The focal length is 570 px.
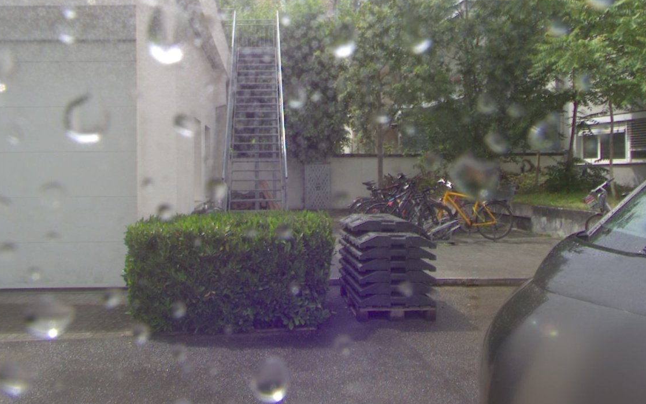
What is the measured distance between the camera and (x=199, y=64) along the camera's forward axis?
9393 mm

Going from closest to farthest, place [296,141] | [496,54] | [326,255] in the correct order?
[326,255] < [496,54] < [296,141]

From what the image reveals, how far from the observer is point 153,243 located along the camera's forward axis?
17.3 ft

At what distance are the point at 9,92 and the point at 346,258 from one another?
5191 millimetres

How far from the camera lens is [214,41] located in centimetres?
959

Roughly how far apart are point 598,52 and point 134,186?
9145 millimetres

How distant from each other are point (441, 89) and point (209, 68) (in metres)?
6.23

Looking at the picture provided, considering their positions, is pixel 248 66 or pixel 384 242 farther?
pixel 248 66

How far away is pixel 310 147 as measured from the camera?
1809 cm

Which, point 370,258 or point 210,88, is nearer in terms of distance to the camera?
point 370,258

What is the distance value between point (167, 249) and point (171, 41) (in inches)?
120

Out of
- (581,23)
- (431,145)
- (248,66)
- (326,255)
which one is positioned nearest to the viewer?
(326,255)

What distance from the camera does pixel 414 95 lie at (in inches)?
533

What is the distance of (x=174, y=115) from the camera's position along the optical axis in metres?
7.08

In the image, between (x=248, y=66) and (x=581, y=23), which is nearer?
(x=581, y=23)

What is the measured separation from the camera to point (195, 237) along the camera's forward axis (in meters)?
5.17

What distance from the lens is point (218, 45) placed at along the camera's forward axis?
1037 cm

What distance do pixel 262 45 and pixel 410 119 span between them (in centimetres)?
550

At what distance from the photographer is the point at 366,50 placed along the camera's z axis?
43.1 ft

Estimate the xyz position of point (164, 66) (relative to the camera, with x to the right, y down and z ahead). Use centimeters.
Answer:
(-203, -166, 704)

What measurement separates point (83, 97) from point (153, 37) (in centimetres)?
151

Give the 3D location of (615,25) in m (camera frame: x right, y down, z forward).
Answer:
(6.45, -3.79, 13.01)

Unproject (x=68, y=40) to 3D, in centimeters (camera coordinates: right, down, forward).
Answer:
(-356, -215, 752)
